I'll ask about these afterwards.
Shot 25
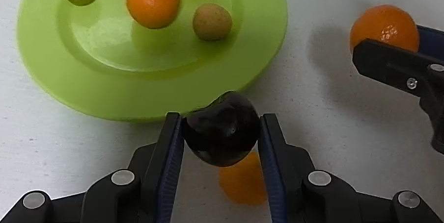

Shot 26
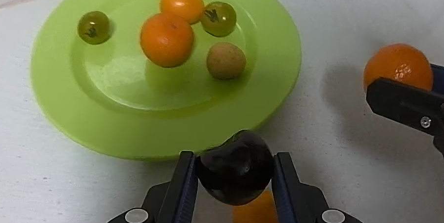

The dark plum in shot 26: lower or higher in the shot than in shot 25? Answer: Lower
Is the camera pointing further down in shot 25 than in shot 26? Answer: Yes
